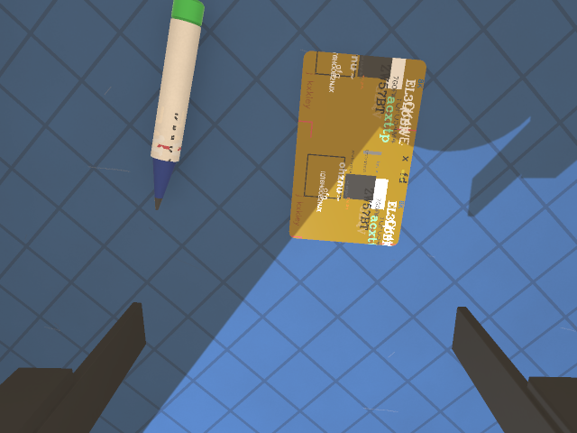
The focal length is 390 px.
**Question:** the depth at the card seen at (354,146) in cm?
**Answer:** 18.2 cm.

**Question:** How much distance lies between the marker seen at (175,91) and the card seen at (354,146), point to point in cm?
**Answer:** 8.2 cm.

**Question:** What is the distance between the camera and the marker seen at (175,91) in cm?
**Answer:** 16.6 cm.

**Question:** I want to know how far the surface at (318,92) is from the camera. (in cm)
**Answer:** 17.6 cm.

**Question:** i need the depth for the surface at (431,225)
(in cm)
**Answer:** 19.3 cm.

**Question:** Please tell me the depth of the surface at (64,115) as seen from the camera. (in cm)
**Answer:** 18.1 cm.

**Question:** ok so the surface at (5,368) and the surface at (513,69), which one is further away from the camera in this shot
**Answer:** The surface at (5,368).

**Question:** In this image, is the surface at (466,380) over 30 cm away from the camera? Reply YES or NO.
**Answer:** NO.

